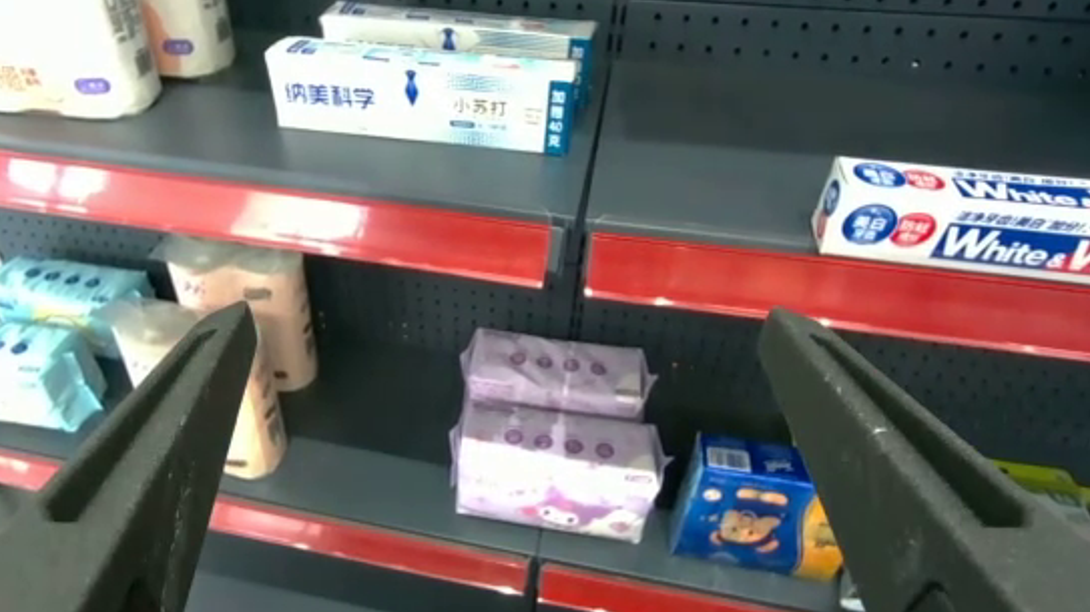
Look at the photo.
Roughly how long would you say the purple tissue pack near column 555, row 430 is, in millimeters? It's 208 mm long.
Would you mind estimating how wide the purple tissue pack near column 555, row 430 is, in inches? I'd say 4.8 in.
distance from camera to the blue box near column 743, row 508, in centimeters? The blue box near column 743, row 508 sits about 61.9 cm away.
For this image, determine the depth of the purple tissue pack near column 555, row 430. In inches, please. 26.8 in from the camera.
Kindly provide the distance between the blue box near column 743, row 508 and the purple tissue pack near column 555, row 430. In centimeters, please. 19.2 cm or so.
